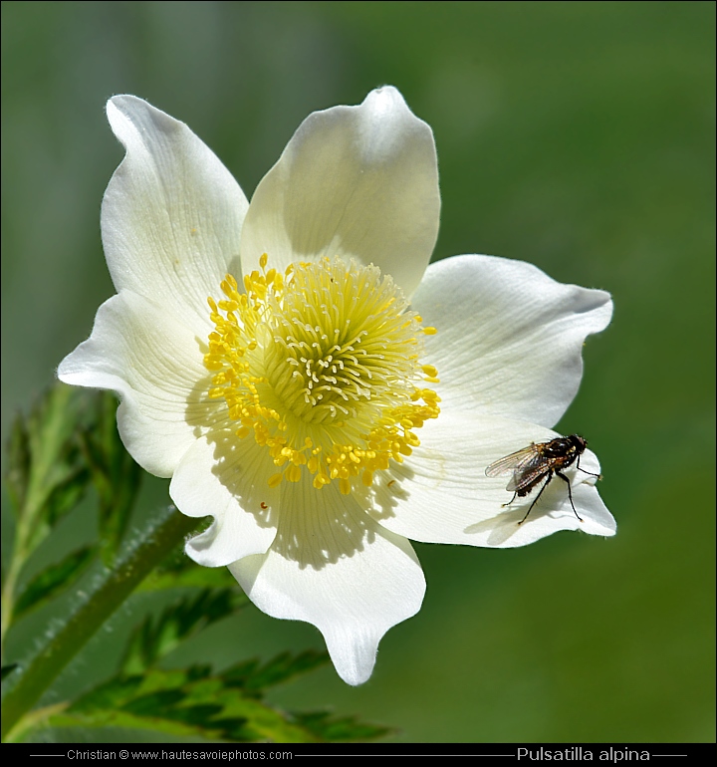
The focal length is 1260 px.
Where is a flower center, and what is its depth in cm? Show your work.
Pixel: (322, 370)
Endpoints: (230, 276), (403, 455)
Apparent size = sqrt((403 - 230)^2 + (455 - 276)^2) = 249 px
True size ≈ 2.4 cm
Depth = focal length * true size / apparent size = 1260 * 2.4 / 249 = 12.1 cm
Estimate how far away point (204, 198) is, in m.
0.118
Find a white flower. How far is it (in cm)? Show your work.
Pixel: (329, 363)
Endpoints: (121, 96), (464, 542)
Apparent size = sqrt((464 - 121)^2 + (542 - 96)^2) = 563 px
True size ≈ 5.3 cm
Depth = focal length * true size / apparent size = 1260 * 5.3 / 563 = 11.9 cm
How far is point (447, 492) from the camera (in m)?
0.121
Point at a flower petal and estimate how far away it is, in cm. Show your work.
Pixel: (480, 498)
Endpoints: (380, 482), (599, 498)
Apparent size = sqrt((599 - 380)^2 + (498 - 482)^2) = 220 px
True size ≈ 2.1 cm
Depth = focal length * true size / apparent size = 1260 * 2.1 / 220 = 12.0 cm
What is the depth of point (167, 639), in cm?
13.1
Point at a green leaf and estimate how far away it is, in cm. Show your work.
Pixel: (182, 709)
Endpoints: (51, 717), (318, 737)
Apparent size = sqrt((318 - 51)^2 + (737 - 717)^2) = 268 px
True size ≈ 2.6 cm
Depth = focal length * true size / apparent size = 1260 * 2.6 / 268 = 12.2 cm
